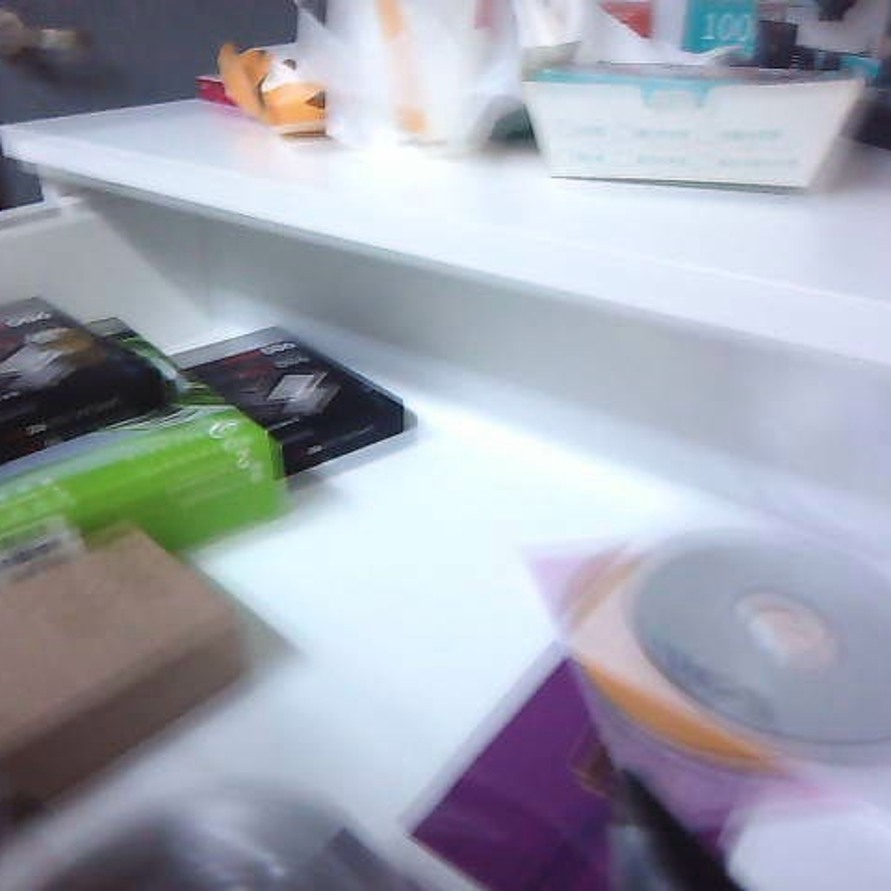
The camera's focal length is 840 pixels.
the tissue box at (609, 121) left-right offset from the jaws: right by 96 mm
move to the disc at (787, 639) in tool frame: right by 162 mm, down by 155 mm, forward by 182 mm
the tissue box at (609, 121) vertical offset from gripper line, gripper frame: up by 12 mm
